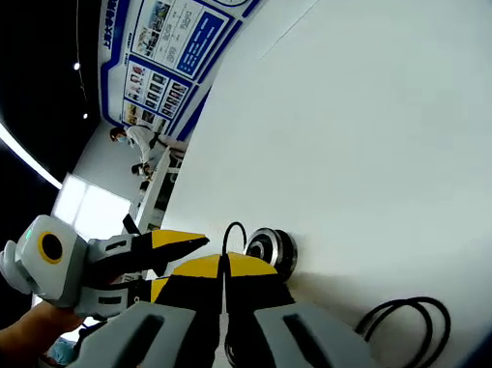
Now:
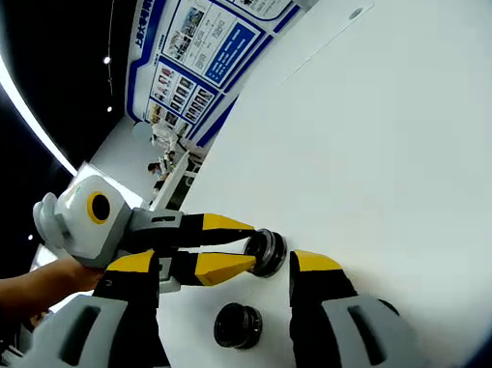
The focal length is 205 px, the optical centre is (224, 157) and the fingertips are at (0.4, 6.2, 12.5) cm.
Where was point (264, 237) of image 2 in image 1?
[266, 237]
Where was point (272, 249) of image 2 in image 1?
[281, 251]
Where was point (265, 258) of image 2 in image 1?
[274, 261]
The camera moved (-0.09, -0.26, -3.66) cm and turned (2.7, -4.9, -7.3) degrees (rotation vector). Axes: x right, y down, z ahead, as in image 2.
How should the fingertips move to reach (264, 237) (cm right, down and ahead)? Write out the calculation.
Match in image 1: (266, 237)
Lens distortion: small
Without the rotation = (266, 237) rotated by (-2.7, 4.9, 7.3) degrees = (274, 256)
Parallax in y = 256 − 237 = 19 px
Pixels from centre = 256 − 157 = 99 px
Depth = (focal length × move down − pixels from centre × move ahead) / parallax = (205 × (-0.26) − 99 × (-3.66)) / 19 = (-53.3 − (-362.34)) / 19 = 309.04 / 19 = 16.3 cm
Right of the camera ≈ 3.4 cm
Down from the camera ≈ 6.8 cm
Offset = (right, down, depth) − fingertips = (3.4, 6.8, 16.3) − (0.4, 6.2, 12.5) = (3.0, 0.6, 3.8) cm
Between the fingers? no
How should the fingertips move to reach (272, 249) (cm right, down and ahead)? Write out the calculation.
Match in image 1: (281, 251)
Lens distortion: noticeable, but triangulation still works here
Without the rotation = (281, 251) rotated by (-2.7, 4.9, 7.3) degrees = (288, 274)
Parallax in y = 274 − 249 = 25 px
Pixels from centre = 274 − 157 = 117 px
Depth = (focal length × move down − pixels from centre × move ahead) / parallax = (205 × (-0.26) − 117 × (-3.66)) / 25 = (-53.3 − (-428.22)) / 25 = 374.92 / 25 = 15.0 cm
Right of the camera ≈ 3.9 cm
Down from the camera ≈ 7.4 cm
Offset = (right, down, depth) − fingertips = (3.9, 7.4, 15.0) − (0.4, 6.2, 12.5) = (3.5, 1.2, 2.5) cm
Between the fingers? no
